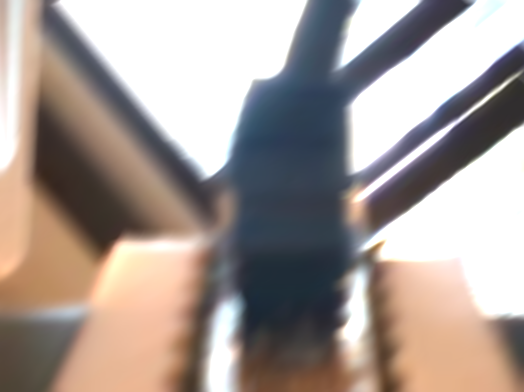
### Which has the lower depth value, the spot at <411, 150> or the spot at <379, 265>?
The spot at <379, 265>

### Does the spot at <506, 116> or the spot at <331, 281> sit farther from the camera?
The spot at <506, 116>

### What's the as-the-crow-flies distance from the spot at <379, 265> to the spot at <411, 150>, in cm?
~246 centimeters

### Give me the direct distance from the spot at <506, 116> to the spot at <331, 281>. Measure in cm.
~240 centimeters

